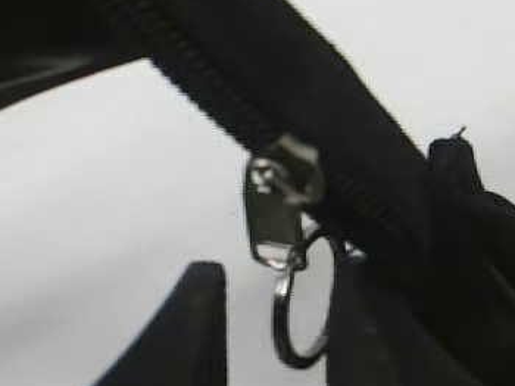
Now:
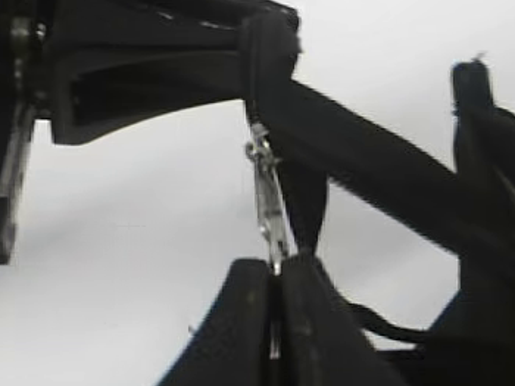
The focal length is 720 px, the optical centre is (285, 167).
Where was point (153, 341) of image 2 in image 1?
out of view
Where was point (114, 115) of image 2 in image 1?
moved
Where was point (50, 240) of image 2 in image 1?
out of view
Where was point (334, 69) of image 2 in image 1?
hidden
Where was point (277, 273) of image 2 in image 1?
on the gripper
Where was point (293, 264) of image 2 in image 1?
on the gripper
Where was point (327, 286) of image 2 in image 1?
on the gripper
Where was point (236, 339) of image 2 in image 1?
on the gripper
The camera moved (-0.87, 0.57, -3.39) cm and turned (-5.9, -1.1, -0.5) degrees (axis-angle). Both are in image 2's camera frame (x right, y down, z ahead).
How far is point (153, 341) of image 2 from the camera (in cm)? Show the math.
Same point in image 1: out of view, so can't triangulate
Estimated depth: about 38.9 cm
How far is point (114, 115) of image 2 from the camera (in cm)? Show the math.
Same point in image 1: it moved, so can't triangulate
Estimated depth: about 23.6 cm
